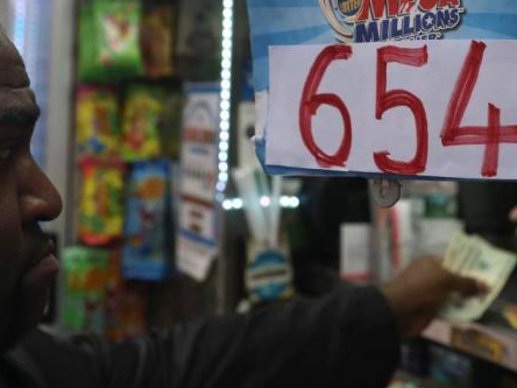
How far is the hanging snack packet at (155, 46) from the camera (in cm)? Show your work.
Opposite edges: (157, 4), (157, 79)
Actual size ≈ 28.7 cm
Apparent size = 79 - 4 = 75 px
Focal length ≈ 870 px
Distance = focal length * actual size / apparent size = 870 * 28.7 / 75 = 332.9 cm
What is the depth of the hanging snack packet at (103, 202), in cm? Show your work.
Opposite edges: (101, 159), (99, 246)
Actual size ≈ 33.2 cm
Apparent size = sqrt((101 - 99)^2 + (246 - 159)^2) = 87 px
Distance = focal length * actual size / apparent size = 870 * 33.2 / 87 = 332.0 cm
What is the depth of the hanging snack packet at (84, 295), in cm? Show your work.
Opposite edges: (87, 246), (87, 333)
Actual size ≈ 32.4 cm
Apparent size = 333 - 246 = 87 px
Distance = focal length * actual size / apparent size = 870 * 32.4 / 87 = 324.0 cm
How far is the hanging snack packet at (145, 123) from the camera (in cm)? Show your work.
Opposite edges: (143, 85), (140, 160)
Actual size ≈ 29.0 cm
Apparent size = sqrt((143 - 140)^2 + (160 - 85)^2) = 75 px
Distance = focal length * actual size / apparent size = 870 * 29.0 / 75 = 336.4 cm
